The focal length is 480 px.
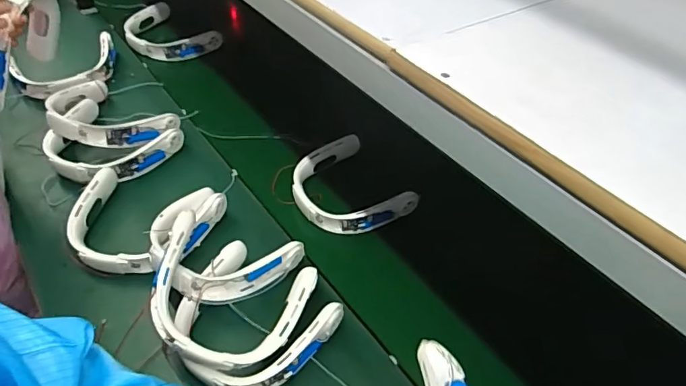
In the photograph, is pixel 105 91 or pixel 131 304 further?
pixel 105 91

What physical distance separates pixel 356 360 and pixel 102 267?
17.30 inches

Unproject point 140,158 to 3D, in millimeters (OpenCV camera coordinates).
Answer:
(-395, -68, 937)

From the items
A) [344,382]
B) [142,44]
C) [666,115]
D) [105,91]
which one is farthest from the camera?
[142,44]

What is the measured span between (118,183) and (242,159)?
9.73 inches

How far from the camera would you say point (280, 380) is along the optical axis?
0.678m

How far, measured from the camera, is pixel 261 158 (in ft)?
3.346

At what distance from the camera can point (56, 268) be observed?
79.1cm

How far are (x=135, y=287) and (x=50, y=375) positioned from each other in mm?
483

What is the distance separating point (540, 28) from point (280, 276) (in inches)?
20.46

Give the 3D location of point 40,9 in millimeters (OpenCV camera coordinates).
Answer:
(-562, -341, 893)

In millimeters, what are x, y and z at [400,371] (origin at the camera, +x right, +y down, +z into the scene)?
(85, 264, 712)

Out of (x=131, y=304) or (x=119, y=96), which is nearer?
(x=131, y=304)

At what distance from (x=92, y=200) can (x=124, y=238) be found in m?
0.117

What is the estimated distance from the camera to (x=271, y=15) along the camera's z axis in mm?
585

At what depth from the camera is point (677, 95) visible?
0.420 metres

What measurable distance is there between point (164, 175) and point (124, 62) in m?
0.445

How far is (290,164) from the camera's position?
1003 mm

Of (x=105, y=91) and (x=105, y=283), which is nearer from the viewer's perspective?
(x=105, y=283)

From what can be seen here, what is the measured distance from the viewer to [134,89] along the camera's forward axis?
3.832 feet

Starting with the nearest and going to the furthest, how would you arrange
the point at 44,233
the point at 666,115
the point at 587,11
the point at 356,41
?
the point at 666,115 < the point at 356,41 < the point at 587,11 < the point at 44,233

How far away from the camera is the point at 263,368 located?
0.653m

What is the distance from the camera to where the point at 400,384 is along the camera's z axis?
0.692 metres
